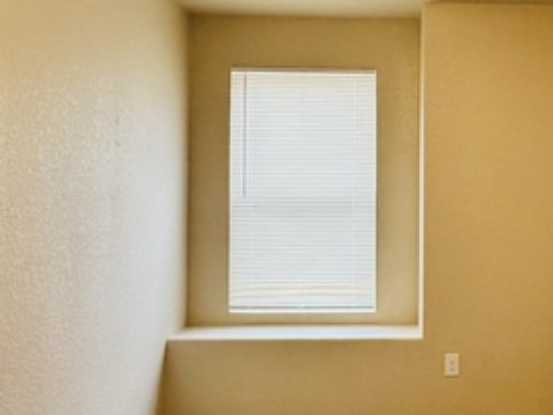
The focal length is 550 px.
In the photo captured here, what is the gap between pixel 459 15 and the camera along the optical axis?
114 inches

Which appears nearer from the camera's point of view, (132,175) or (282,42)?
(132,175)

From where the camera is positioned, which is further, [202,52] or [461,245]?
[202,52]

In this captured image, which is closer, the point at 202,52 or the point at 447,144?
the point at 447,144

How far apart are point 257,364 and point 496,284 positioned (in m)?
1.39

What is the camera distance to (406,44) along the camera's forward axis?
10.8 ft

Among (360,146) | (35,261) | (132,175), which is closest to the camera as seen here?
(35,261)

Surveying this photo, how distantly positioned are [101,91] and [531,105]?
213 centimetres

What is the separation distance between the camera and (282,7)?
10.5 feet

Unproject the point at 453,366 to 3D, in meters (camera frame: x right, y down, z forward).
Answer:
(0.99, 0.88, 2.94)

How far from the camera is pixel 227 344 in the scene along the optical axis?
318cm

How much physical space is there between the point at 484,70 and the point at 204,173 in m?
1.78

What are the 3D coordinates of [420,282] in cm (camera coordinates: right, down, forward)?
(88, 45, 320)

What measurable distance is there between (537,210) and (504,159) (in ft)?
1.12

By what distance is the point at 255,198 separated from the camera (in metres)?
3.49

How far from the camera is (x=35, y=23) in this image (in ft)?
6.72

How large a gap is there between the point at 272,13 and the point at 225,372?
2084 millimetres

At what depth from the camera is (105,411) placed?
8.47 ft

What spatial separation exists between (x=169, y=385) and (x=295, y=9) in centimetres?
221

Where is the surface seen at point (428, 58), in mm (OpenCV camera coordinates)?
(866, -837, 2949)

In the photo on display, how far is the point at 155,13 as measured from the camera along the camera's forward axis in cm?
301

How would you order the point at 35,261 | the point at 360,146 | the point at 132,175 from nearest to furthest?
1. the point at 35,261
2. the point at 132,175
3. the point at 360,146

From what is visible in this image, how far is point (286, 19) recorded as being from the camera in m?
3.43
